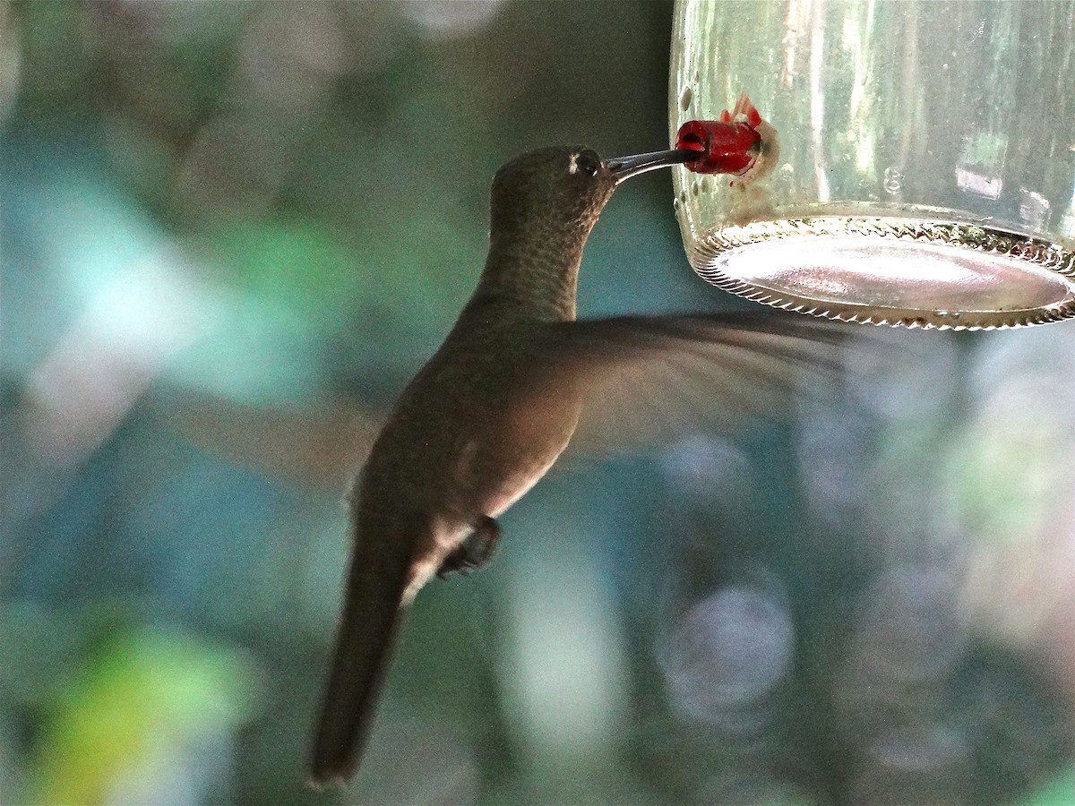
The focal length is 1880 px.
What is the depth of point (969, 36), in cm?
26.1
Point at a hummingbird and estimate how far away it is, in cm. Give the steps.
Pixel: (521, 408)
Endpoints: (311, 778), (698, 155)
Size in the image = √((698 − 311)² + (778 − 155)²) = 733 px
Real size ≈ 11.2 cm
Distance from the camera = focal length × real size / size in the image = 1880 × 11.2 / 733 = 28.7 cm
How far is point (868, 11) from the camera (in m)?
0.264
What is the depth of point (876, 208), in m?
0.262
